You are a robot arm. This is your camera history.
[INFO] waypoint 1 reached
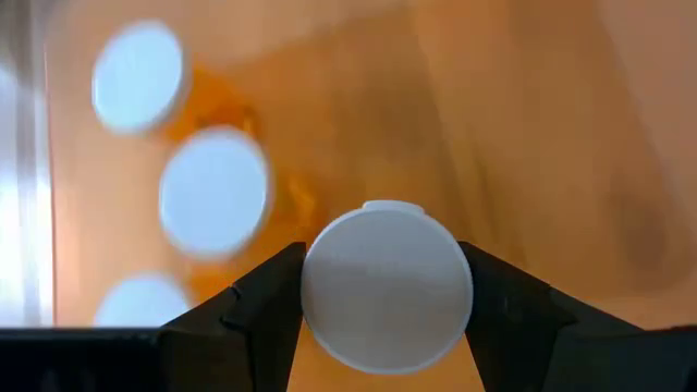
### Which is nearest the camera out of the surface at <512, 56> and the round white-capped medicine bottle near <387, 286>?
round white-capped medicine bottle near <387, 286>

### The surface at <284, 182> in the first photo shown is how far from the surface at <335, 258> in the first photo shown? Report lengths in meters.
0.117

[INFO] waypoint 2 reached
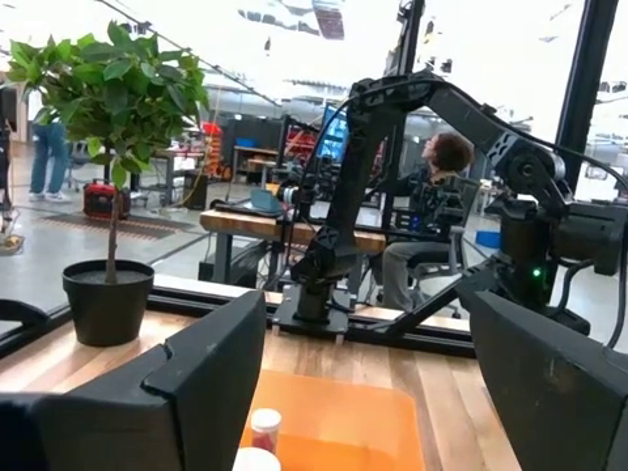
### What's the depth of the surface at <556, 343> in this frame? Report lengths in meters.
0.073

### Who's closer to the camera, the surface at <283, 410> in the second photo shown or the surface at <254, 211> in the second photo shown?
surface at <283, 410> in the second photo shown

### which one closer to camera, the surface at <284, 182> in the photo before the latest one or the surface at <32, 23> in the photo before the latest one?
surface at <284, 182> in the photo before the latest one

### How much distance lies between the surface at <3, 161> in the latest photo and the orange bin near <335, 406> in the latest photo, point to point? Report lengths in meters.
4.786

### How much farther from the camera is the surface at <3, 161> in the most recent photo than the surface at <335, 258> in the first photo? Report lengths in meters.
4.043

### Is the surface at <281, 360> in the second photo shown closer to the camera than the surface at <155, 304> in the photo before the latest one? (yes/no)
no

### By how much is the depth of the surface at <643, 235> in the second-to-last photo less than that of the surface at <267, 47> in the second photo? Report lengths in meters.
4.786

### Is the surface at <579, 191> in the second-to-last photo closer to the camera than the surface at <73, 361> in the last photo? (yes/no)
yes

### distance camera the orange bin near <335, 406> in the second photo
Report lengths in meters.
0.468

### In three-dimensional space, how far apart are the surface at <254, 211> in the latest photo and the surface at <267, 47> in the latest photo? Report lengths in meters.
3.543

